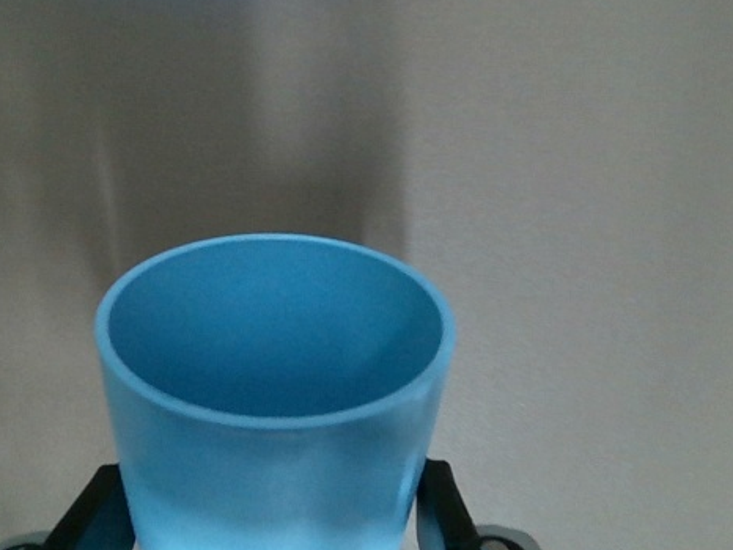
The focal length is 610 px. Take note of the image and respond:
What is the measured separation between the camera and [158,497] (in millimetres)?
123

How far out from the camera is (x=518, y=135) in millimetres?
195

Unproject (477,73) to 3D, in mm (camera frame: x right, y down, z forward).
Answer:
(34, -62, 189)

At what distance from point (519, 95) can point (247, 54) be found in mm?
84

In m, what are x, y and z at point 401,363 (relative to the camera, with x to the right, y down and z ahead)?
(0.009, 0.023, 0.161)

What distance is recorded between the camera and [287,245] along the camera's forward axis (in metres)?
0.165

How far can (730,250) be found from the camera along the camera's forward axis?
0.214 metres

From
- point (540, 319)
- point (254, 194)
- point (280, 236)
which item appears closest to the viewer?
point (280, 236)

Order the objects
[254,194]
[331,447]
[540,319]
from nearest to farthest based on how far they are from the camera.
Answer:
1. [331,447]
2. [254,194]
3. [540,319]

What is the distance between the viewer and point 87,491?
13.7 centimetres

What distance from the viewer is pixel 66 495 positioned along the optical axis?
0.203 m

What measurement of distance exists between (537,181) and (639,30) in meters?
0.054

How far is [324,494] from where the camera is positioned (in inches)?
4.65

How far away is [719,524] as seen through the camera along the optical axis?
0.244 meters

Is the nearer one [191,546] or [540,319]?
[191,546]

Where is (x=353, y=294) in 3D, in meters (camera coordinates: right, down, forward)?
(-0.004, 0.005, 0.168)

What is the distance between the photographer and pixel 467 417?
216 mm

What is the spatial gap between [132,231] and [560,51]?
143 mm

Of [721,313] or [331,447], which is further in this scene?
[721,313]

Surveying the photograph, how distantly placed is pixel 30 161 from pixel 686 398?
237 millimetres

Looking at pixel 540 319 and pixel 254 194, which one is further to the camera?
pixel 540 319

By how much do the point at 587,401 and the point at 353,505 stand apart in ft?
0.421

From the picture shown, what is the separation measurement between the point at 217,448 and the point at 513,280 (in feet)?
0.415
